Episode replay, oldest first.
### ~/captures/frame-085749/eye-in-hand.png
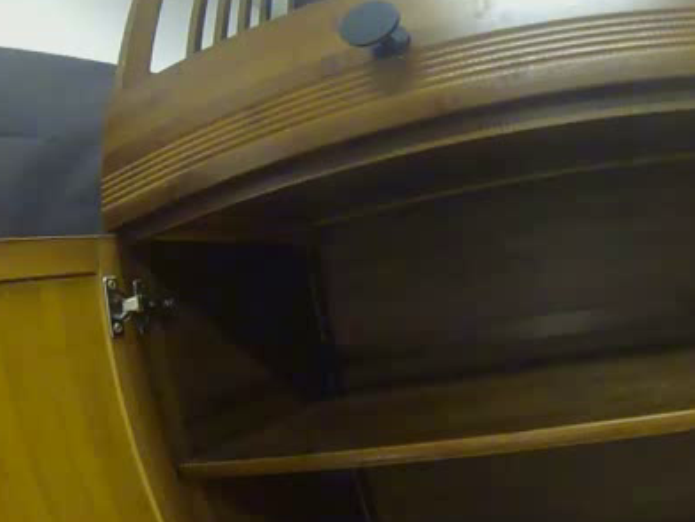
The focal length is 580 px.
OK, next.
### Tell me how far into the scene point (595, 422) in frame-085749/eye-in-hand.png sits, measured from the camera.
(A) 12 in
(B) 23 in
(A)

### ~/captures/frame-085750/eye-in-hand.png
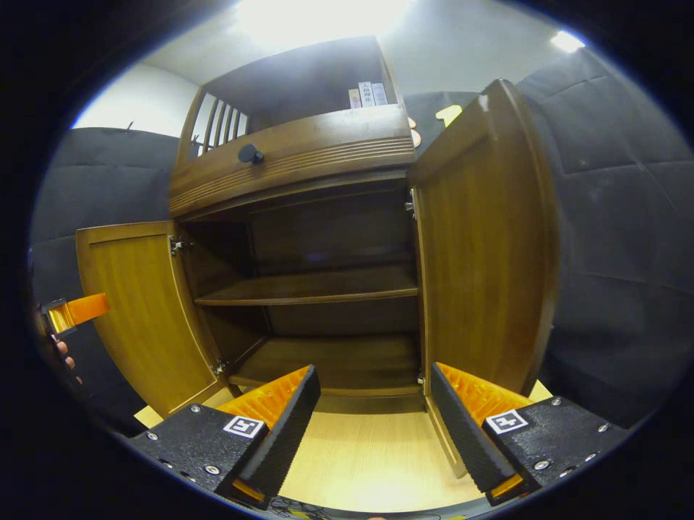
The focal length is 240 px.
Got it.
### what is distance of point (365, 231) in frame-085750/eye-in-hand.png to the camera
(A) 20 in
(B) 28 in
(B)

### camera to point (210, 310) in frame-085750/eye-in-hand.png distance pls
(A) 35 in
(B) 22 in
(B)

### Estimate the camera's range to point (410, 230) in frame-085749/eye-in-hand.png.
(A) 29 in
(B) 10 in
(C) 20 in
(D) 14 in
(A)

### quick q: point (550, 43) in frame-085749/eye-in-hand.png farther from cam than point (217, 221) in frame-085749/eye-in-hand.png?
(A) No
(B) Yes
(A)

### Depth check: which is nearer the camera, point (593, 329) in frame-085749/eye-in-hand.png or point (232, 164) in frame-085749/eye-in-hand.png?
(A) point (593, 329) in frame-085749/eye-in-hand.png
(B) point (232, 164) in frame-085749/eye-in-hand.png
(B)

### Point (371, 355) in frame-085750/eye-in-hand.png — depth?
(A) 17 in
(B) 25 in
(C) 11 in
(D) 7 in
(B)

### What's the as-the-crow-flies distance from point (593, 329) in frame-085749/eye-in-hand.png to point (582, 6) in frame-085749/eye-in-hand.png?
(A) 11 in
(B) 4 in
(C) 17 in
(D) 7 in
(C)

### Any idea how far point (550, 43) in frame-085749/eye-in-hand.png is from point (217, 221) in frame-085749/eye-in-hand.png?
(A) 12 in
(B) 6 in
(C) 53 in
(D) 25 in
(A)

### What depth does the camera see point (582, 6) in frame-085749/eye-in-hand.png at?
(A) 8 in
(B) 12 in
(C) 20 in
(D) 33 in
(B)

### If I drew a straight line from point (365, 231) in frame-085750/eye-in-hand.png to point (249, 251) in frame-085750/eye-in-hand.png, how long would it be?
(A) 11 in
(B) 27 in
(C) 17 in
(C)

